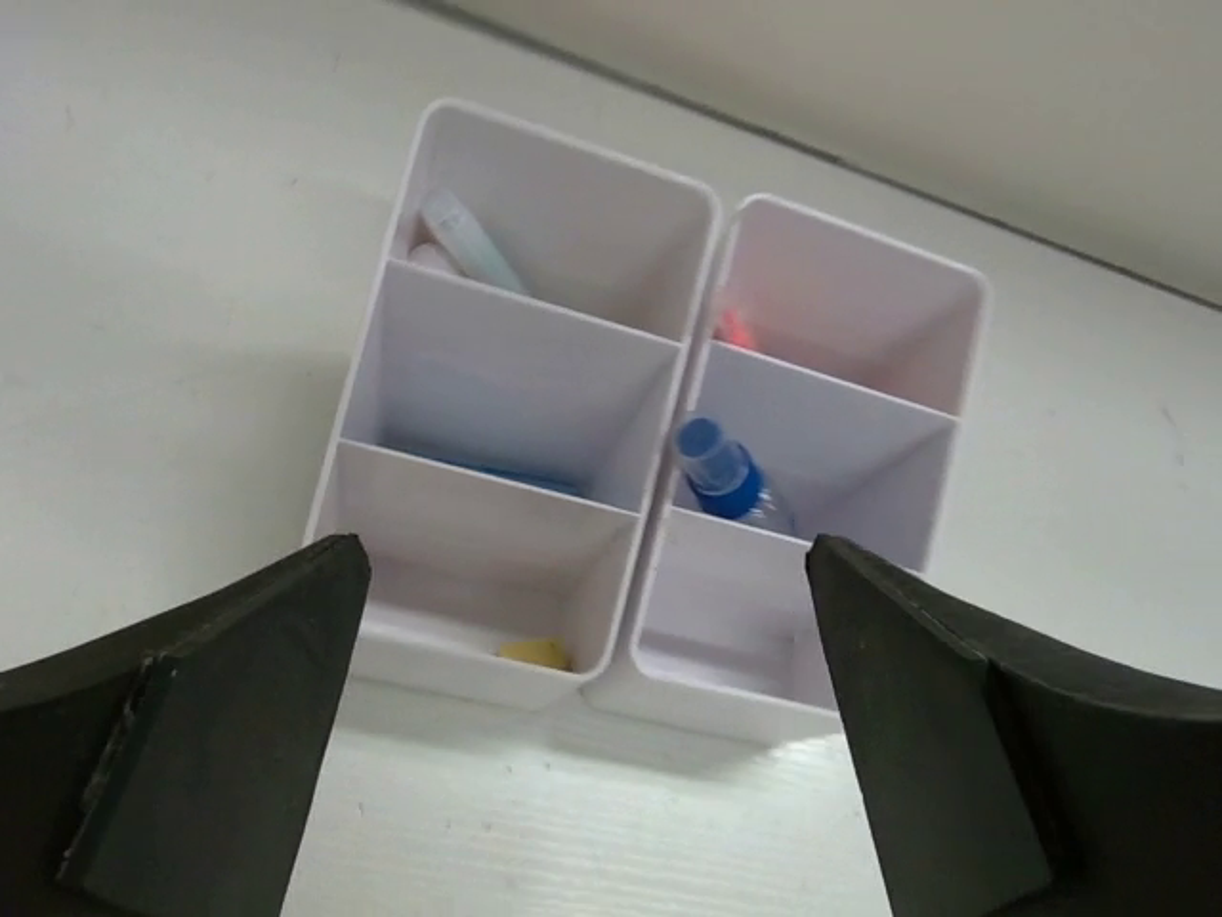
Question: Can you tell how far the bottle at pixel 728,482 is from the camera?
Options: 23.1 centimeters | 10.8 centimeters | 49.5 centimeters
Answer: 23.1 centimeters

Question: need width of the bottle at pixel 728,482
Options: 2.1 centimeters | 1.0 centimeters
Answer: 2.1 centimeters

